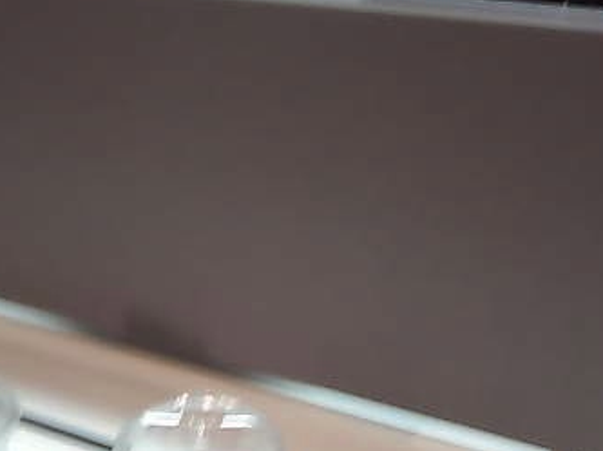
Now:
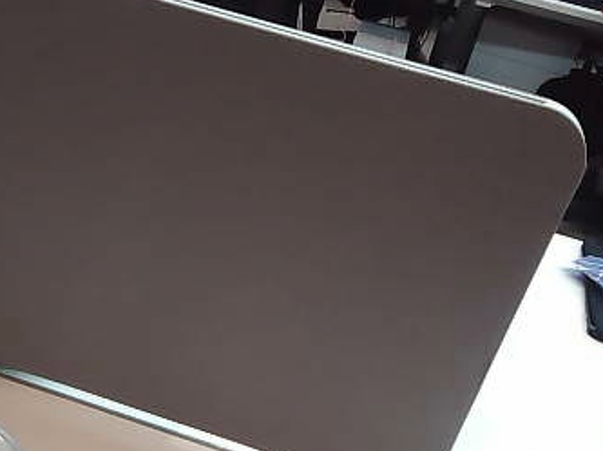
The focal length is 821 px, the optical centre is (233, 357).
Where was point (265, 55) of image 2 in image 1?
[499, 29]
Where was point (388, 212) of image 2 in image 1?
out of view
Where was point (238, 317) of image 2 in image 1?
[481, 304]
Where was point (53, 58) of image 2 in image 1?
[287, 69]
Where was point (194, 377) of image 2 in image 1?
[437, 371]
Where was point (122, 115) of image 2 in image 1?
[354, 113]
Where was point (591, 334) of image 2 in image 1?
out of view
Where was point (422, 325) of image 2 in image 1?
out of view
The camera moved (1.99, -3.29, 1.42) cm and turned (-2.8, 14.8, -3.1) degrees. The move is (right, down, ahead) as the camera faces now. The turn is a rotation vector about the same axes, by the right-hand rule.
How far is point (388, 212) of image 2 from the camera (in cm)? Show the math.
Same point in image 1: out of view, so can't triangulate
Depth by eye ≈ 52.4 cm
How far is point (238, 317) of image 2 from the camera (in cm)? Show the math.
Same point in image 1: (481, 304)
Lens distortion: small
Without the rotation = (481, 304) rotated by (2.8, -14.8, 3.1) degrees = (266, 274)
Parallax in y = 274 − 317 = -43 px
Pixels from centre = 274 − 357 = -83 px
Depth = (focal length × move down − pixels from centre × move ahead) ÷ parallax = (821 × (-3.29) − (-83) × 1.42) ÷ (-43) = (-2701.09 − (-117.86)) ÷ (-43) = -2583.23 ÷ (-43) = 60.1 cm
